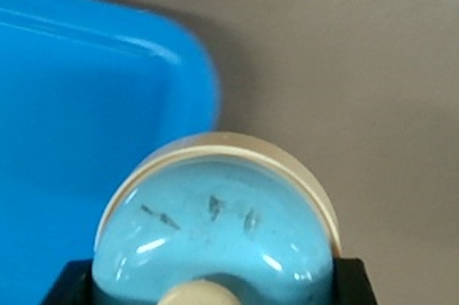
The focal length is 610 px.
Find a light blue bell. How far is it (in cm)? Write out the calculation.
Location: (212, 266)
Edge pixels: (96, 253), (333, 286)
Size in pixels = √((333 - 96)² + (286 - 253)²) = 239 px
True size ≈ 5.4 cm
Distance = focal length · true size / size in pixels = 610 · 5.4 / 239 = 13.8 cm
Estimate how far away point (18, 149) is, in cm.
29.8
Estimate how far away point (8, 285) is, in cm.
31.1
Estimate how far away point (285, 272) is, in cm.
13.2
